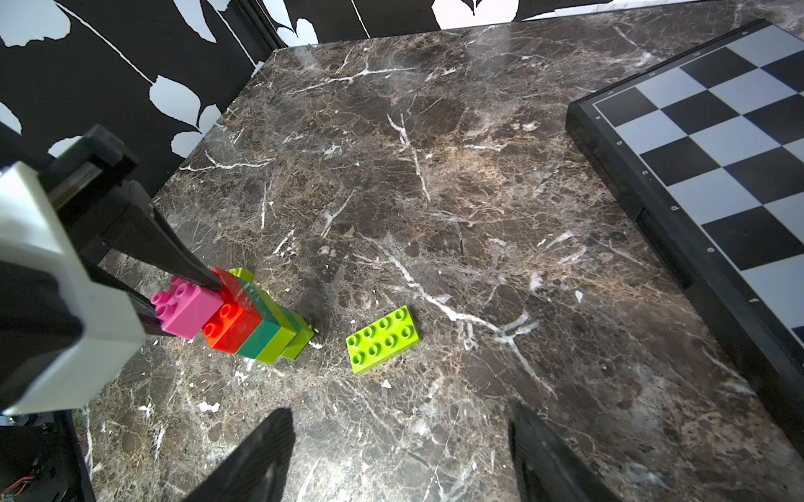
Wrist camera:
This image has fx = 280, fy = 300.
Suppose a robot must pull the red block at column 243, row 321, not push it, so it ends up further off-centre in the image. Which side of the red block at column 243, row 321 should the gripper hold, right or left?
Left
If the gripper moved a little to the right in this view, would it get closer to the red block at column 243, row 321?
No
